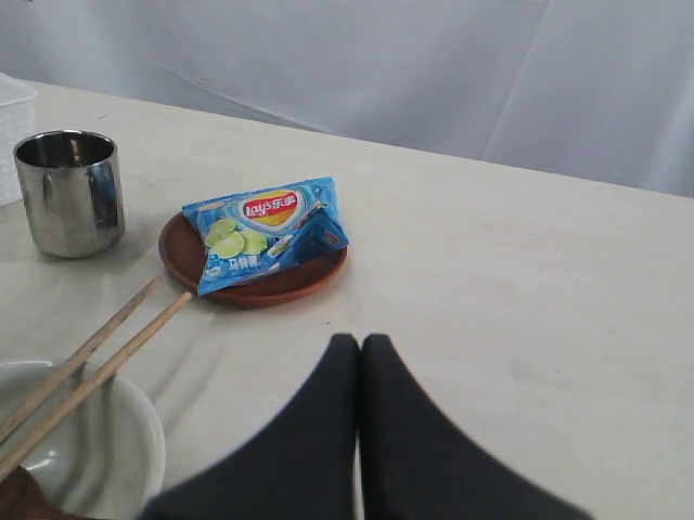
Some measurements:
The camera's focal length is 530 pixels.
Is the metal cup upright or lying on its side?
Upright
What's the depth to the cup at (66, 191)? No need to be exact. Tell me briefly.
Close to 38 centimetres.
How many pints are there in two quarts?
There are four pints in two quarts.
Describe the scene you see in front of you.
A pale tabletop holds a shiny metal cup, a reddish-brown dish with a blue Lay's packet on it, and a pale bowl with two wooden sticks across it. Part of a white object shows at the left edge, and dark gripper fingers reach in from the bottom. The right side of the table is empty.
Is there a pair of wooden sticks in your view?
Yes, two wooden sticks are resting across the bowl on the left.
